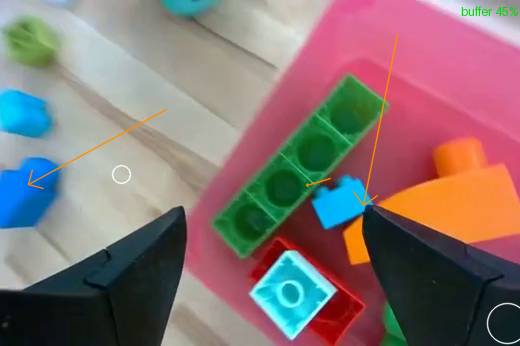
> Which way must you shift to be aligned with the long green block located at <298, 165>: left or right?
right
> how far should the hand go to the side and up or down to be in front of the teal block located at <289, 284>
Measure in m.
0.009 m right, 0.059 m down
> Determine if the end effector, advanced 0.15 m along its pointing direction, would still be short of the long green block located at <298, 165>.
no
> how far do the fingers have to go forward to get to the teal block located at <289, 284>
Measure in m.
~0.039 m
